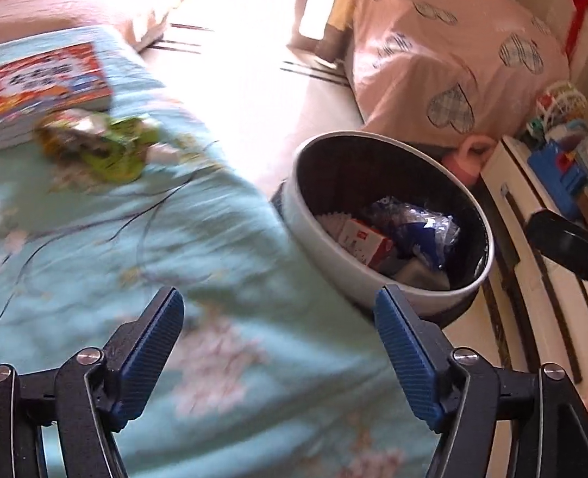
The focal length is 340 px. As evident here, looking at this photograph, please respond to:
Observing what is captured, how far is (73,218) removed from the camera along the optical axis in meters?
0.221

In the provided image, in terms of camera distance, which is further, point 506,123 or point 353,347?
point 506,123

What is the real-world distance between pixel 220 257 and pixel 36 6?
158.9 centimetres

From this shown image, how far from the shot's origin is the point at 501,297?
0.963 meters

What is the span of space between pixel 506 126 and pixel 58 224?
142.2 cm

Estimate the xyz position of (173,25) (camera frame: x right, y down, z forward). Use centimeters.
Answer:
(-83.2, -146.5, 187.2)

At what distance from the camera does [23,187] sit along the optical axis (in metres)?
0.221

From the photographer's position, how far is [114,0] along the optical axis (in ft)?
3.349

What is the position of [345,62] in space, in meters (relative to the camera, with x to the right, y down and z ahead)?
(0.325, -1.048, 1.799)

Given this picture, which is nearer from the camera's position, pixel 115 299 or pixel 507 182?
pixel 115 299

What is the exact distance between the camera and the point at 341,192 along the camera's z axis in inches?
14.73

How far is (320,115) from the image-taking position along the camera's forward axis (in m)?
1.464

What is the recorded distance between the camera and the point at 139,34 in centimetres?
122.5

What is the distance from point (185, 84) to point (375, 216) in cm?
135.5

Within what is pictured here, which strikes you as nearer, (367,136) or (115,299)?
(115,299)

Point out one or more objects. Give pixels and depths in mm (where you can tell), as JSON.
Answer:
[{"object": "picture book", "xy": [47, 85], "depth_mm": 274}, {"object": "crumpled blue-clear plastic bag", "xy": [417, 227]}, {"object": "red-and-white carton", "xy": [365, 240], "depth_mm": 319}, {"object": "round grey trash bin", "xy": [330, 227]}, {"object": "green crumpled pouch", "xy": [101, 146], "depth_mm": 253}, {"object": "teal floral cloth", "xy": [19, 281], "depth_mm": 175}]

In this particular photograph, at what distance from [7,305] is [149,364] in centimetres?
16.8

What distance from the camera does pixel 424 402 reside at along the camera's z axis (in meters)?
0.074
